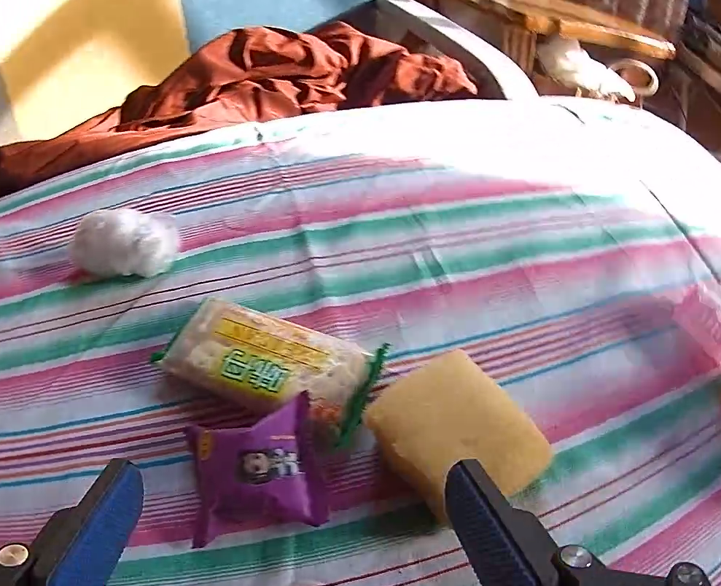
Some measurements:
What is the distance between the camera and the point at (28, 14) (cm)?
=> about 54.6 cm
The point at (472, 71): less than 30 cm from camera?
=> nope
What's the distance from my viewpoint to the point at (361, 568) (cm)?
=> about 16.2 cm
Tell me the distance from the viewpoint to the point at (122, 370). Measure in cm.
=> about 21.6 cm
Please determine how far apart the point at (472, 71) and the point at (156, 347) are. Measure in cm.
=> about 54.6 cm
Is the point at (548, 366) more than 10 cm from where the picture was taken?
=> yep
